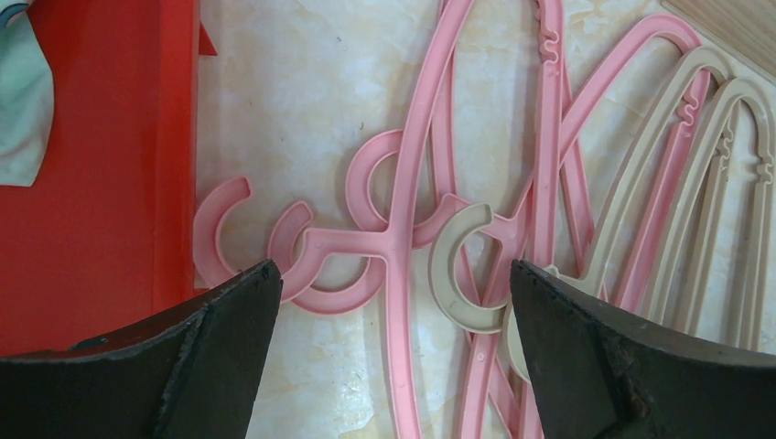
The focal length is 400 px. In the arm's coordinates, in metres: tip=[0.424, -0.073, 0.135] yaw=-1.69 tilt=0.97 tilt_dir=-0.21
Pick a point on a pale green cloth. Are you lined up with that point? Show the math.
Pale green cloth: pixel (25, 70)
Where the gripper would land, going straight down: (370, 264)
Gap right in the image ≈ -0.199 m
Gap up in the image ≈ 0.109 m
Image right, in the arm's axes = (cos(yaw), sin(yaw)) = (cos(-1.69), sin(-1.69)) = (-0.119, -0.993)
Image up, in the arm's axes = (-sin(yaw), cos(yaw)) = (0.993, -0.119)
Move = gap right × image right + gap up × image up = -0.199 × (-0.119, -0.993) + 0.109 × (0.993, -0.119) = (0.132, 0.185) m
Target = tip + move = (0.424, -0.073) + (0.132, 0.185) = (0.556, 0.112) m
Distance to move = √(0.132² + 0.185²) = 0.227 m
Lined up (within 0.02 m)? 0.227 ≥ 0.02, so no
